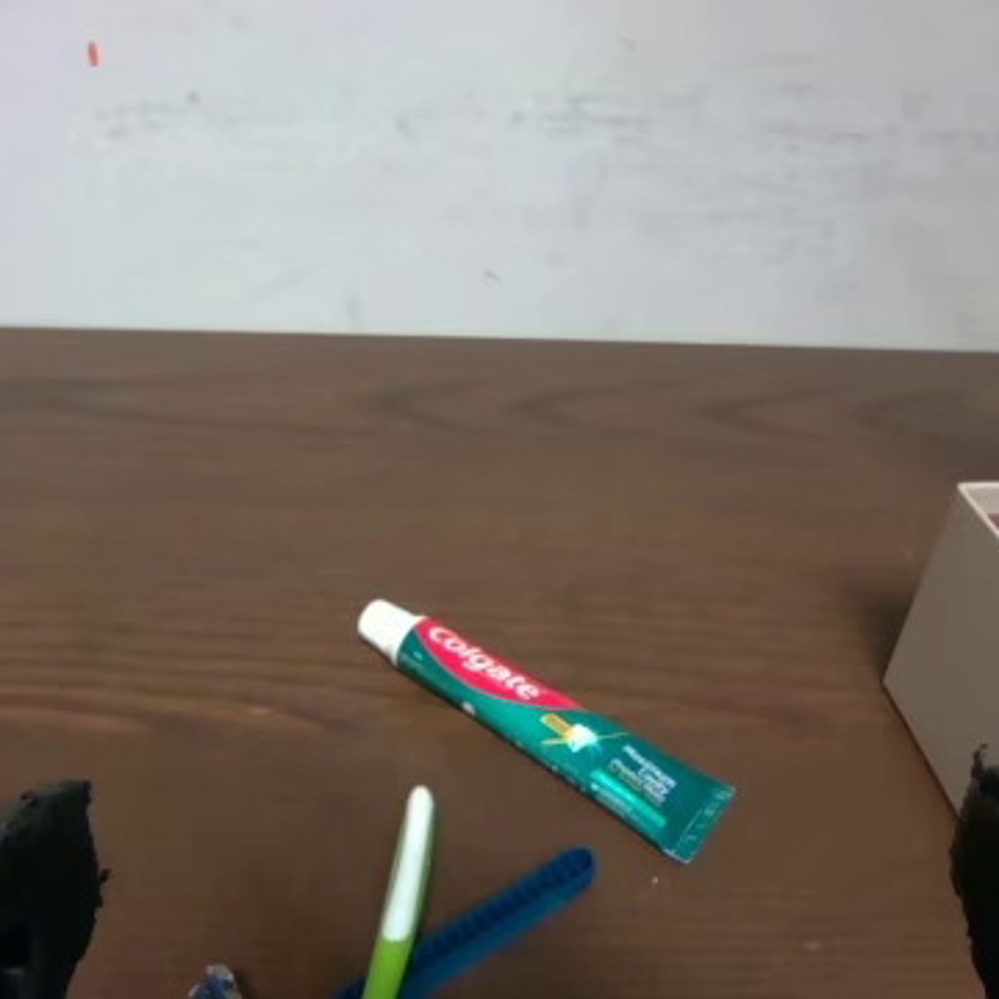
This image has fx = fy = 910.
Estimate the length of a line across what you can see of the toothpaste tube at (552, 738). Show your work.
Real span: about 14.3 cm
Edges: (359, 629), (710, 827)
Span in the image = sqrt((710 - 359)^2 + (827 - 629)^2) = 403 px
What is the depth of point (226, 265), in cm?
57.2
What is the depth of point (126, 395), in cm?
51.7
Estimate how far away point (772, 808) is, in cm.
29.5
